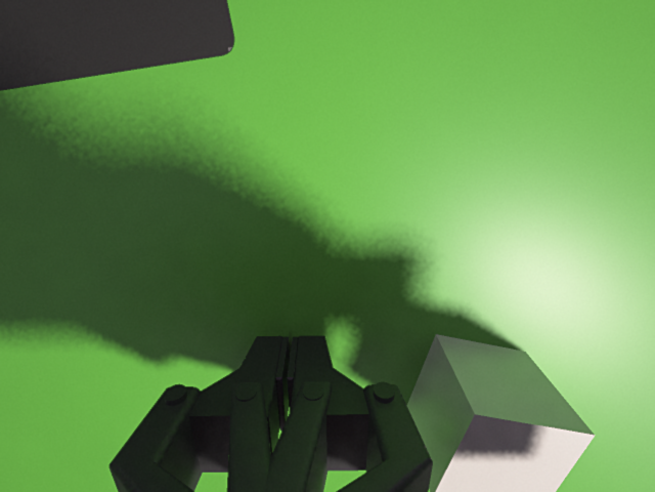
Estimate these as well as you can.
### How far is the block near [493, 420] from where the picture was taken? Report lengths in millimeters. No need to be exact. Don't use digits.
Seventy millimetres

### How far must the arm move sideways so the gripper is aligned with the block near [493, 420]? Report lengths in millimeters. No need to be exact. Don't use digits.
Forty-five millimetres to the right

